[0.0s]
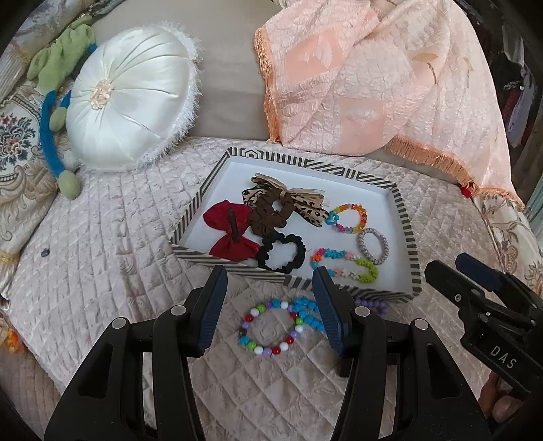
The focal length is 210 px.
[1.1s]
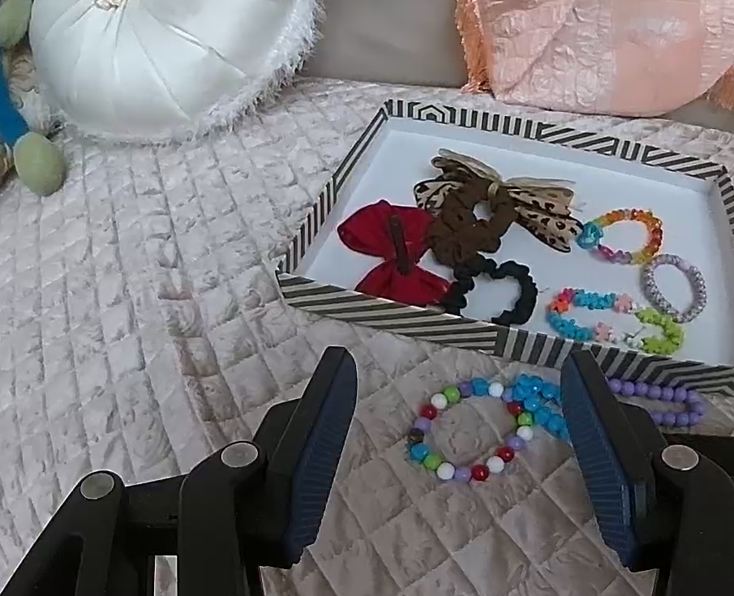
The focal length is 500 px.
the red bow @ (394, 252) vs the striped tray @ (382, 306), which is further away the red bow
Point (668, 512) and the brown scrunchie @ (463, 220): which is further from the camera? the brown scrunchie @ (463, 220)
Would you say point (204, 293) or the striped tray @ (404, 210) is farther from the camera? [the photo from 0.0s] the striped tray @ (404, 210)
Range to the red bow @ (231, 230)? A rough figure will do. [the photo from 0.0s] about 276 millimetres
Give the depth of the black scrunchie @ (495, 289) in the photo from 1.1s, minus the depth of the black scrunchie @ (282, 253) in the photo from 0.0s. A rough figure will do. 65 millimetres
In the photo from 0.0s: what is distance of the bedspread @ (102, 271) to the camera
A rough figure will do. about 231 millimetres
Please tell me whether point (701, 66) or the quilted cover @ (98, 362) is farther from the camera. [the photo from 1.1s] point (701, 66)
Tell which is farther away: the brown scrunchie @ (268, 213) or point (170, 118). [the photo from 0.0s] point (170, 118)
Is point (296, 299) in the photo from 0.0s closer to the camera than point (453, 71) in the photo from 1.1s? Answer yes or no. yes
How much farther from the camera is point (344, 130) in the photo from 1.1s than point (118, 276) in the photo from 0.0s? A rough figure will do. 259 millimetres
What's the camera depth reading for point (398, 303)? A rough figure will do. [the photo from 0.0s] about 235 millimetres
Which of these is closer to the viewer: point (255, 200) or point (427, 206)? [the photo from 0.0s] point (255, 200)
